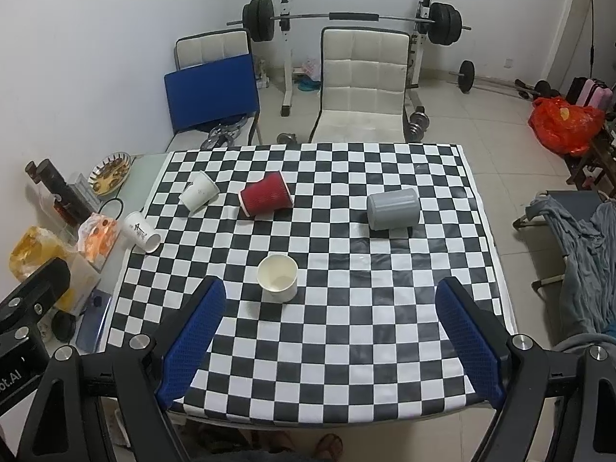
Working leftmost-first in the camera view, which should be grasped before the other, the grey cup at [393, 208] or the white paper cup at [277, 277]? The white paper cup
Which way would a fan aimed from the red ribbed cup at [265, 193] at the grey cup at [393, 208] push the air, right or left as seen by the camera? Right
